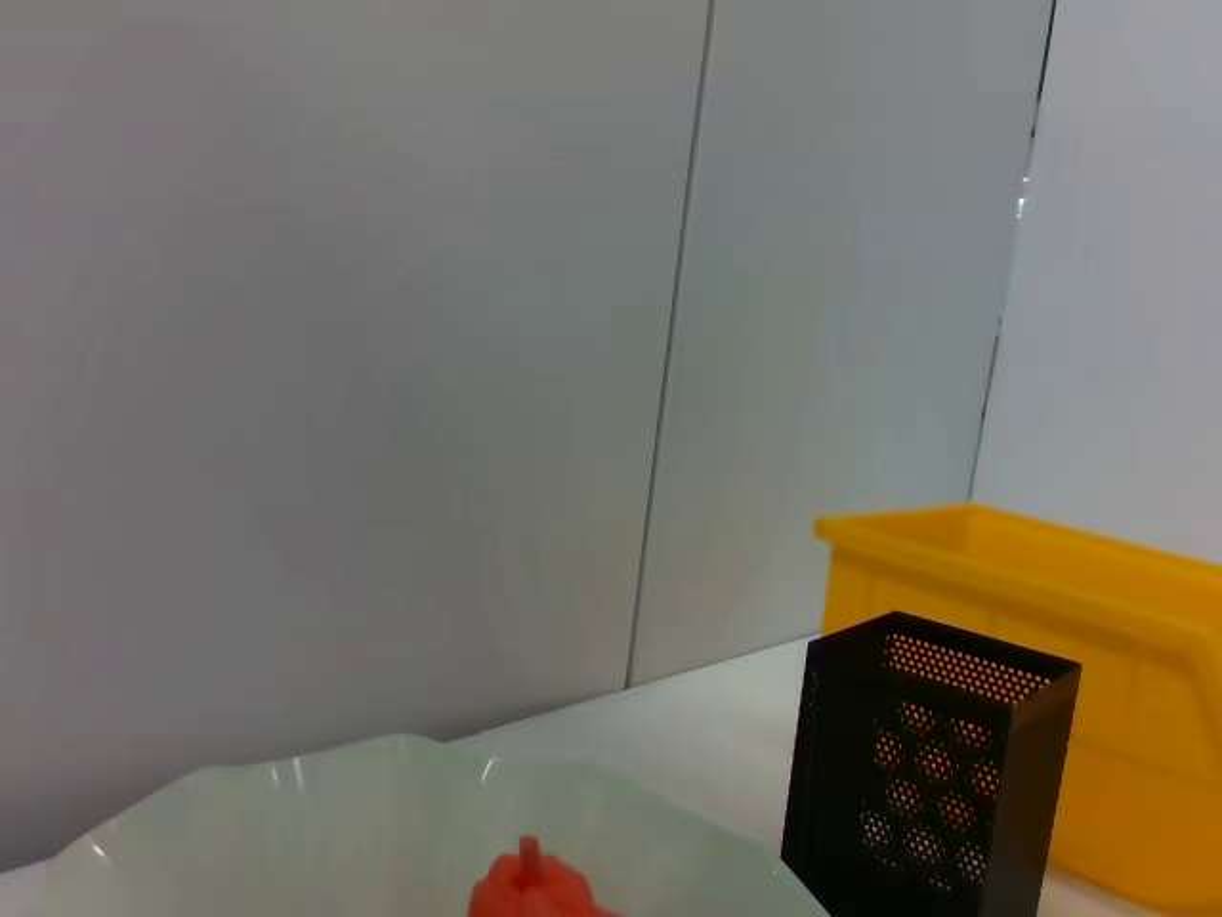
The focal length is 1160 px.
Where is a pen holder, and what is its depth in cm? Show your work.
Position in the image: (927, 795)
Endpoints: (795, 755), (1058, 789)
Apparent size = √((1058 − 795)² + (789 − 755)²) = 265 px
Physical size ≈ 9.1 cm
Distance from the camera = focal length × physical size ÷ apparent size = 1160 × 9.1 ÷ 265 = 39.8 cm
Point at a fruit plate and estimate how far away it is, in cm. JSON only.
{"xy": [287, 820], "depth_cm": 37.4}
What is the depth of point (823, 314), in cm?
72.5
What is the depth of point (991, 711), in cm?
36.1
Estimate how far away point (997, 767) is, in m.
0.36
